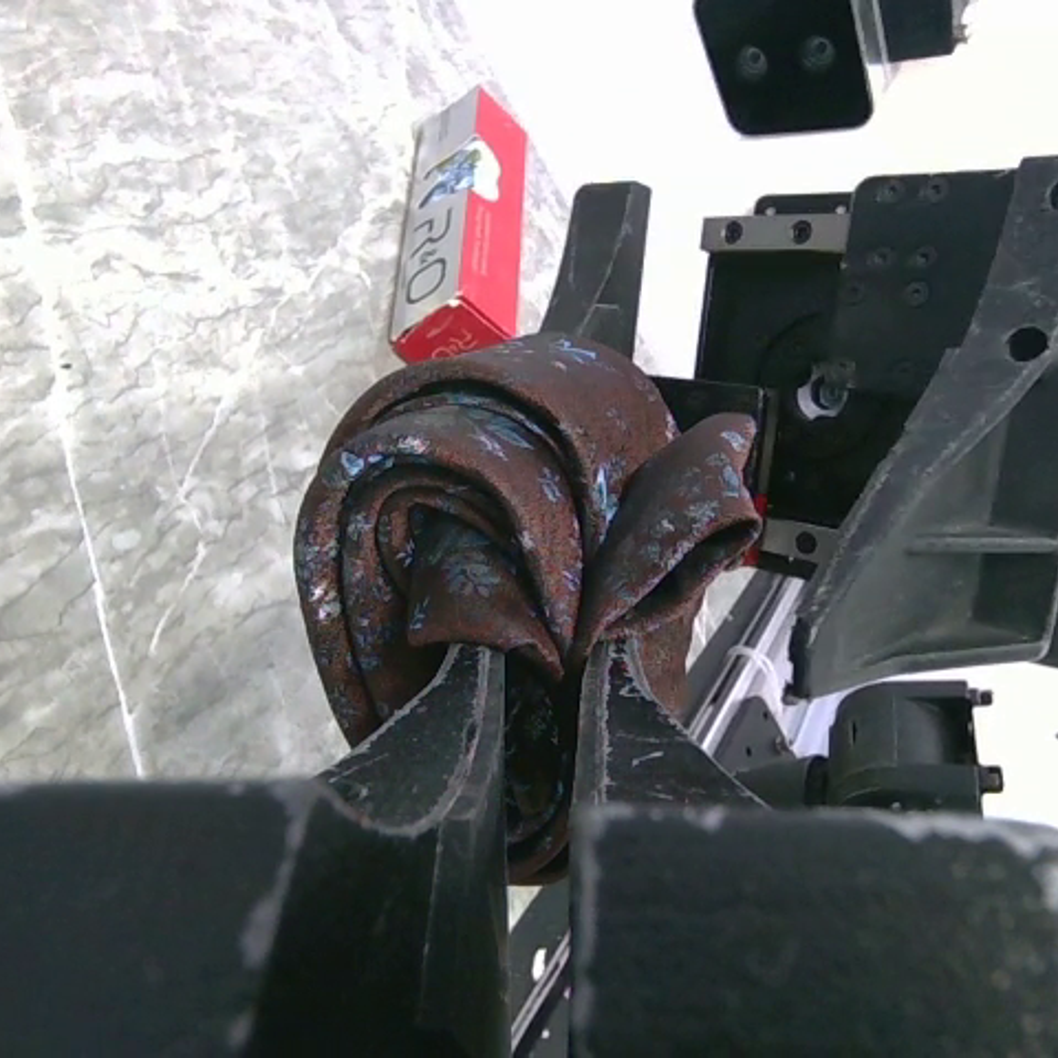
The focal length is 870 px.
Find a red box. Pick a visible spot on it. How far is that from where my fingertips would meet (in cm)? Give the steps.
Where the fingertips would meet: at (562, 637), depth ≈ 14.9 cm
Red box: at (459, 258), depth ≈ 41.3 cm
Ahead = object depth - fingertip depth = 41.3 - 14.9 = 26.4 cm
Right of the fingertips ≈ -6.0 cm
Down from the fingertips ≈ -15.0 cm
Distance = √(ahead² + right² + down²) = √(26.4² + (-6.0)² + (-15.0)²) = 31.0 cm
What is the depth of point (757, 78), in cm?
21.7
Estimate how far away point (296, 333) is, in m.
0.379
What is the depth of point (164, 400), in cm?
31.5
